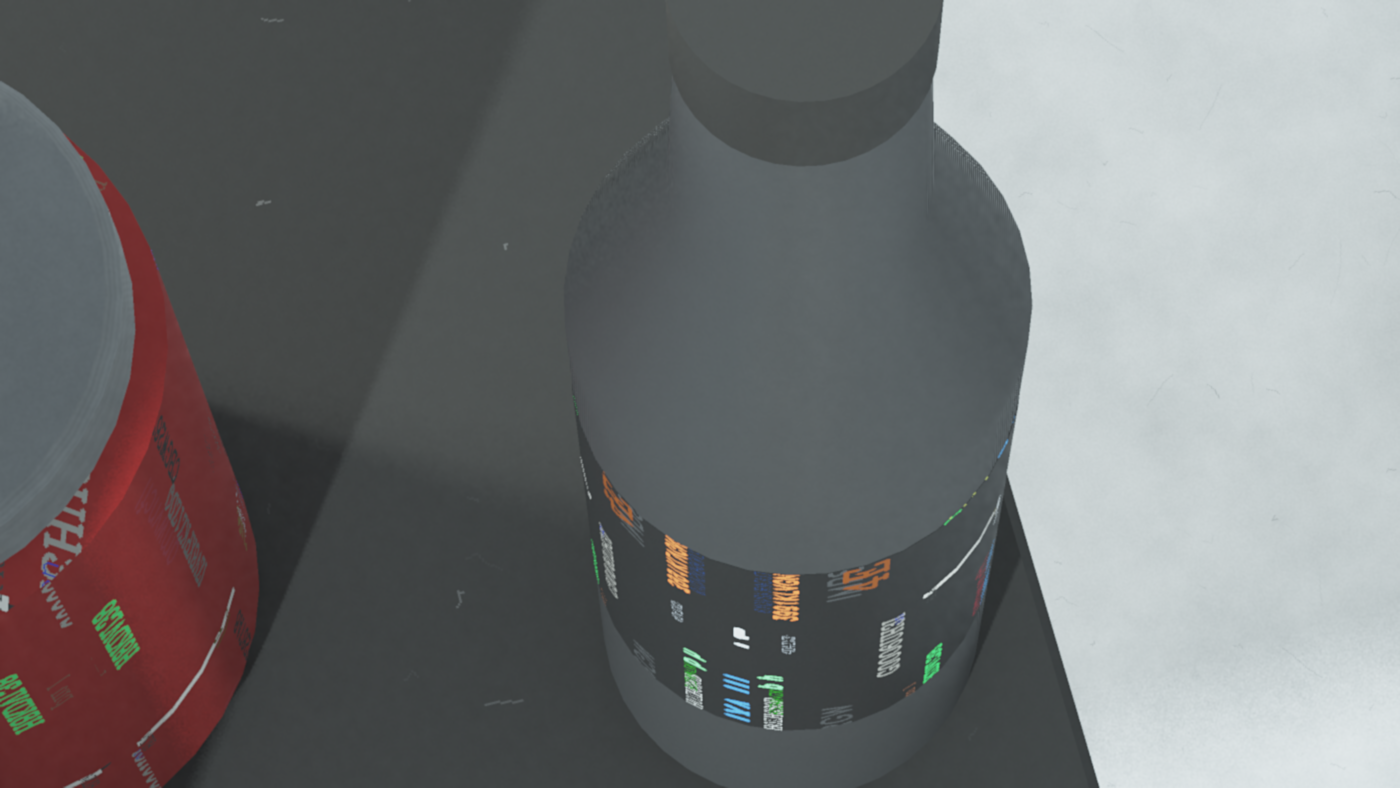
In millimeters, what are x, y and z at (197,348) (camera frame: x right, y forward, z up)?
(-82, 667, 7)

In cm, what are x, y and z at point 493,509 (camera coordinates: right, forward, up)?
(-3.3, 65.7, -1.9)

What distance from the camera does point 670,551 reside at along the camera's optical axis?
538mm

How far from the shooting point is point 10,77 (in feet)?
2.246

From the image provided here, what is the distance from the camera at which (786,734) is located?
1.982ft

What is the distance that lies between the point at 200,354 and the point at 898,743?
0.438ft

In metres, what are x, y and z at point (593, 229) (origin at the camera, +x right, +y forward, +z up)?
(-0.013, 0.513, 0.021)

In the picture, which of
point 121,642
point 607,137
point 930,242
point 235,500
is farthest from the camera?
point 607,137

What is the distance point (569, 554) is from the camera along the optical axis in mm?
654

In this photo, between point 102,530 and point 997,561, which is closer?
point 102,530

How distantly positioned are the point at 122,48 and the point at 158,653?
13.6cm

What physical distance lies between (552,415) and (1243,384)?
89.9 cm

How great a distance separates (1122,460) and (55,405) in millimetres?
1027

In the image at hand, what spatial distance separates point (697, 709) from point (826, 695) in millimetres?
27

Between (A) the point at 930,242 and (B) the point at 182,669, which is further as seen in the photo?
(B) the point at 182,669

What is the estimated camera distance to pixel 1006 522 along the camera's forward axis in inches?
25.77

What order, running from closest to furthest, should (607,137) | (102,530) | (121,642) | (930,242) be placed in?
(930,242), (102,530), (121,642), (607,137)

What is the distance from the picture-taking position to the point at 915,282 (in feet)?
1.589

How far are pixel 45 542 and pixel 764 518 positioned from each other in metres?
0.097

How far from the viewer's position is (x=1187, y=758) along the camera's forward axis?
1.481 metres

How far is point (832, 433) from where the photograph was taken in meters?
0.497

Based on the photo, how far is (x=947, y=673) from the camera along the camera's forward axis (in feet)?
2.013

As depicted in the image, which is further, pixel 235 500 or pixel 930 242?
pixel 235 500
